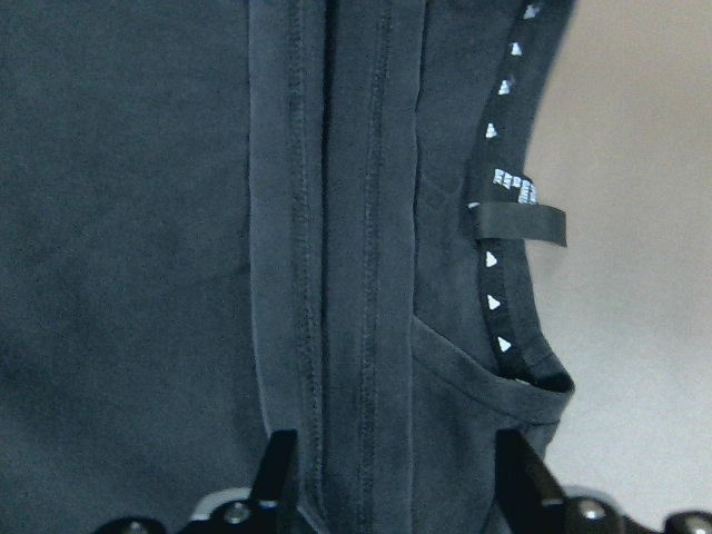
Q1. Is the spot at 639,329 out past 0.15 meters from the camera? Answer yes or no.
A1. yes

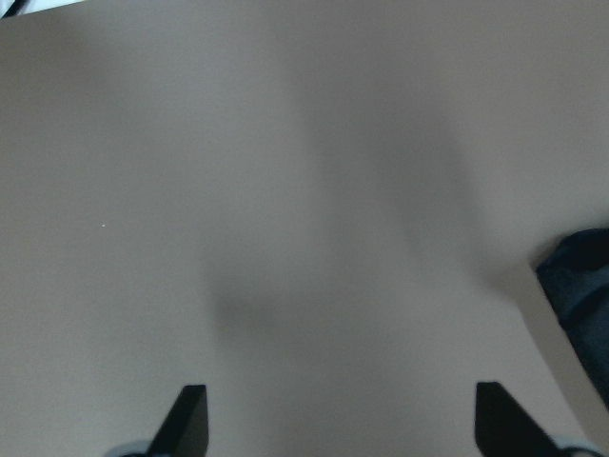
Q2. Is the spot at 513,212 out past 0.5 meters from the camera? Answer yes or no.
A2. no

